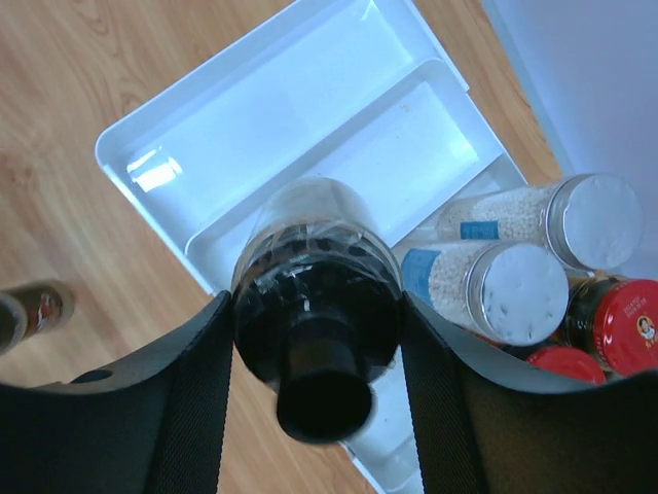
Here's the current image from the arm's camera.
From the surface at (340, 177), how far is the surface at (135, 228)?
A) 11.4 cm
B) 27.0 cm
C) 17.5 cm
C)
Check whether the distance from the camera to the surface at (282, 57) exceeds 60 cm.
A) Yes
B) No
B)
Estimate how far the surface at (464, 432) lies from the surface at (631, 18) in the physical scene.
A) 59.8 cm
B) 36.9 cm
B)
